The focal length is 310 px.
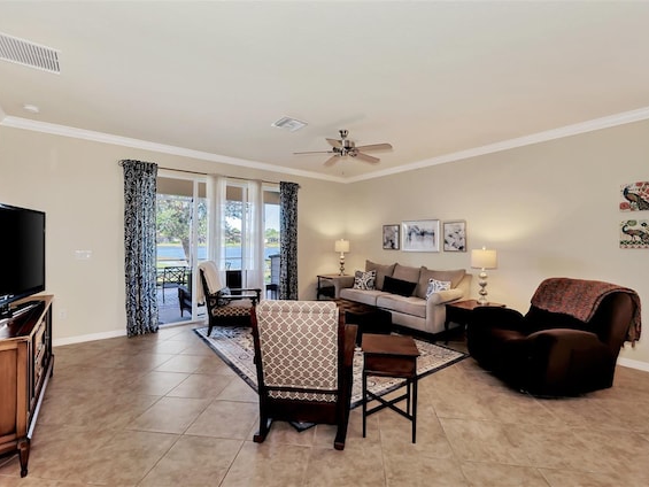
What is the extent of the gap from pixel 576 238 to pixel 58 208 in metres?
6.68

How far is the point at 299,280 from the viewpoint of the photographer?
6472 millimetres

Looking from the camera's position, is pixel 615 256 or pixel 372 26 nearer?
pixel 372 26

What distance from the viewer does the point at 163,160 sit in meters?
4.89

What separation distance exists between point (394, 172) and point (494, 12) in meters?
4.18

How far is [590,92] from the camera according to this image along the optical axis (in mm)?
3055

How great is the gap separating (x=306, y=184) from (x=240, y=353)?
148 inches

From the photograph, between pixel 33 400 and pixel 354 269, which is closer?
pixel 33 400

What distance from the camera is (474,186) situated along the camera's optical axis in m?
4.94

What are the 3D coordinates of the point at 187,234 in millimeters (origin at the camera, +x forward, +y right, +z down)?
(5258, -2296, -147)

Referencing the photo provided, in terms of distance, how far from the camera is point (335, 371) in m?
2.11

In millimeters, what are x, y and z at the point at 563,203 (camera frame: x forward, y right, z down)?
(4031, 3090, -515)

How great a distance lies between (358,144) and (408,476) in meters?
3.98

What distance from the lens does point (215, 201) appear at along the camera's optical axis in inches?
212

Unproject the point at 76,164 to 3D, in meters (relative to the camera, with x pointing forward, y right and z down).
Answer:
(4.25, -3.37, -1.07)

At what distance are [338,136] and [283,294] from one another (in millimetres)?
3172

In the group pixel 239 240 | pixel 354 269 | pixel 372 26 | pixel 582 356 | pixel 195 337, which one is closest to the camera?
pixel 372 26

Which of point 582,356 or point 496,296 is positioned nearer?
point 582,356

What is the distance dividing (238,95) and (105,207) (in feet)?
9.09

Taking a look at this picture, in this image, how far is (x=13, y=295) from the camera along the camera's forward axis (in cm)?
247

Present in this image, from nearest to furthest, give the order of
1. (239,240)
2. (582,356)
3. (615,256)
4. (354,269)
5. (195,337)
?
1. (582,356)
2. (615,256)
3. (195,337)
4. (239,240)
5. (354,269)

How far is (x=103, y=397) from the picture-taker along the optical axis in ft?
9.18

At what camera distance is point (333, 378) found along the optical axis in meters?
2.12
